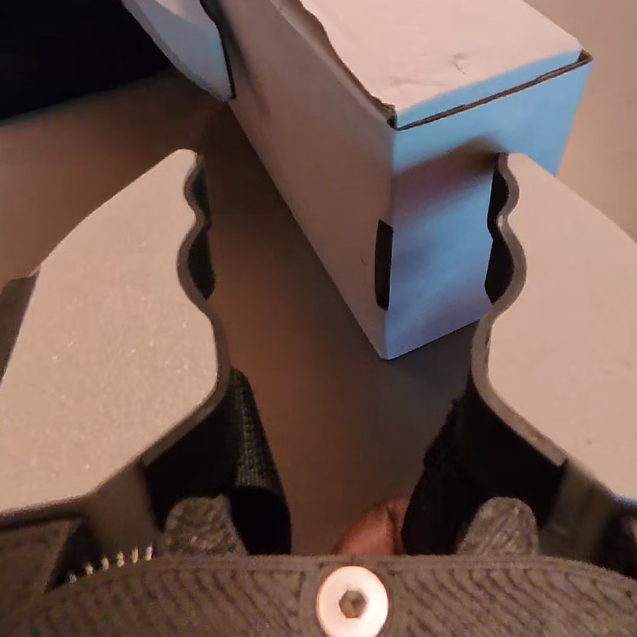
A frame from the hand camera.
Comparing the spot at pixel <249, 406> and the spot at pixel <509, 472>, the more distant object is the spot at pixel <249, 406>.
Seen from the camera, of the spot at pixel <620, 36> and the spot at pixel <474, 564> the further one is the spot at pixel <620, 36>.
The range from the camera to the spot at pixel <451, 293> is 181 mm.
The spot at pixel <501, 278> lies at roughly 101 mm from the camera.
